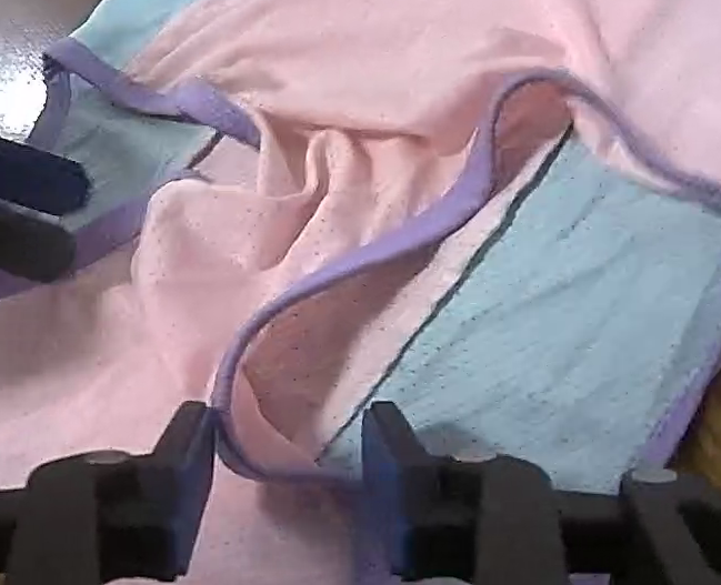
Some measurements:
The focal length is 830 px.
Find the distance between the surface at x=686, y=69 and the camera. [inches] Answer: 8.1 in
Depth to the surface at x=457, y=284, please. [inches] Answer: 7.5 in
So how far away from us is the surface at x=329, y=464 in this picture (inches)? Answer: 6.9 in
